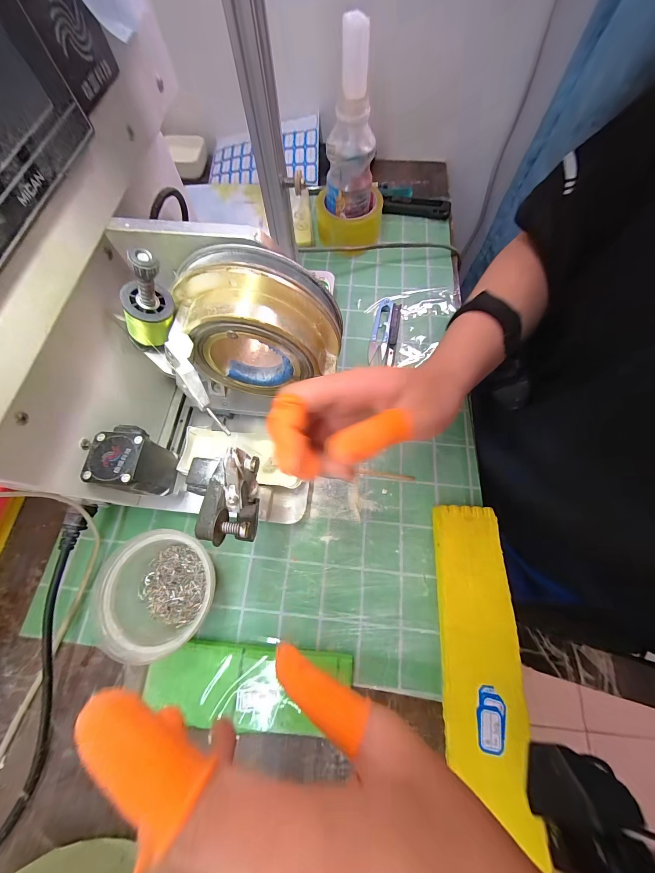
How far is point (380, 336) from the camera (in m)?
0.39
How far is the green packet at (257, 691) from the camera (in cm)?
25.3
